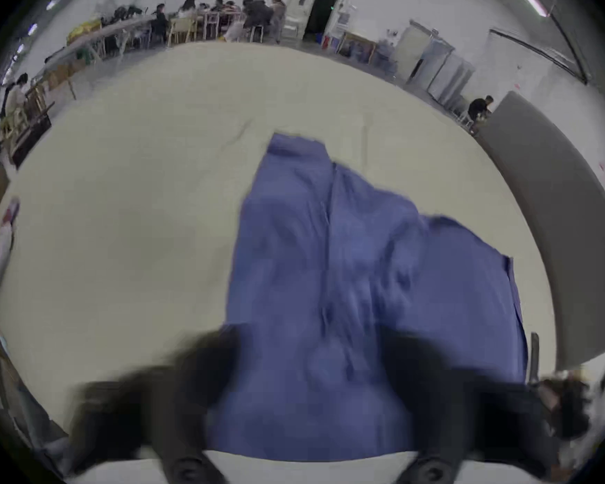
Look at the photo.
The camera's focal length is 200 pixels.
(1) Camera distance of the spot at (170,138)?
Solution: 0.241 metres
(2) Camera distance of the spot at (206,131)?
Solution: 0.259 metres
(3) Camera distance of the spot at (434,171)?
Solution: 0.359 metres
